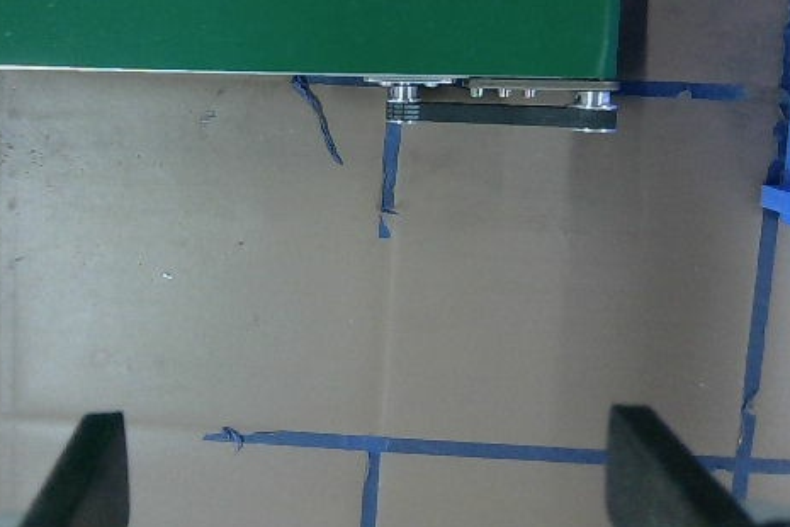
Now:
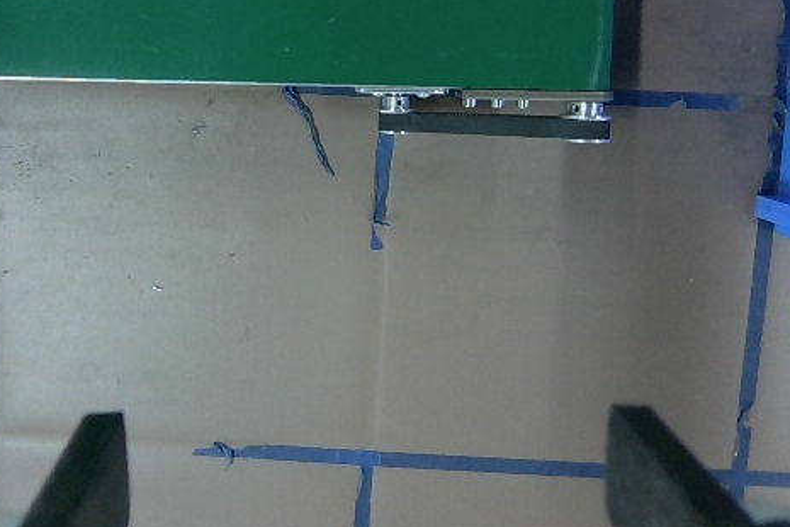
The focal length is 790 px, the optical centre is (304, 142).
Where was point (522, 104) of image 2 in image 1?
[529, 94]
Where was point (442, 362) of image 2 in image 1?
[449, 350]
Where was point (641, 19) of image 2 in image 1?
[647, 10]
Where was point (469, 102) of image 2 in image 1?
[476, 92]
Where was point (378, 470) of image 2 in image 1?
[384, 455]
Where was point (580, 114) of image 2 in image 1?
[586, 104]
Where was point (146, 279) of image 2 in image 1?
[157, 267]
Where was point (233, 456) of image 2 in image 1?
[242, 441]
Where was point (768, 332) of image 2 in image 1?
[773, 321]
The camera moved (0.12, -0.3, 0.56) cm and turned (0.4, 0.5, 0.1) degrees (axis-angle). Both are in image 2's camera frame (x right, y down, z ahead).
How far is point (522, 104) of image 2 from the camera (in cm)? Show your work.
In image 1: (529, 94)
Lens distortion: small
Without the rotation = (529, 94) rotated by (-0.4, -0.5, -0.1) degrees = (521, 99)
Shift in y = 99 - 104 = -5 px, too small to triangulate
Estimated depth ≈ 41.7 cm
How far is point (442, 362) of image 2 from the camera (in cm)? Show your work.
In image 1: (449, 350)
Lens distortion: small
Without the rotation = (449, 350) rotated by (-0.4, -0.5, -0.1) degrees = (443, 355)
Shift in y = 355 - 362 = -7 px, too small to triangulate
Estimated depth ≈ 50.5 cm
